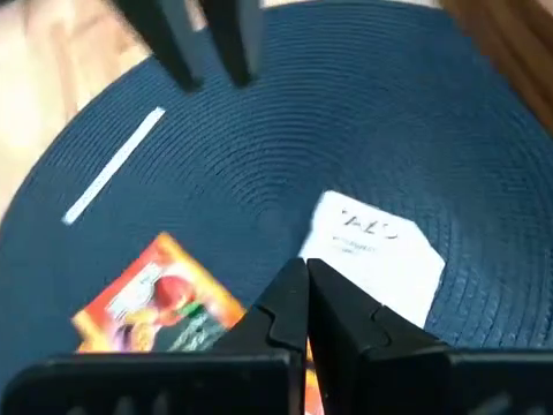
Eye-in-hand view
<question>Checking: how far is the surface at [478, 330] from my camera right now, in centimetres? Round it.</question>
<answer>Looks like 16 centimetres.</answer>
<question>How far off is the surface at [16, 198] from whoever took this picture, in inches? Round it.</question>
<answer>Close to 10 inches.</answer>
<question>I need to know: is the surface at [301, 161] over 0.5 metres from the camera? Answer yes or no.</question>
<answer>No.</answer>
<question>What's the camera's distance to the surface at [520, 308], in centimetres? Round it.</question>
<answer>Close to 16 centimetres.</answer>
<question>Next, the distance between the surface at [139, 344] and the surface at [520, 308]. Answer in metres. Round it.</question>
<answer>0.18 metres</answer>
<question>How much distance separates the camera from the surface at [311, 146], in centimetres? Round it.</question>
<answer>Around 22 centimetres.</answer>
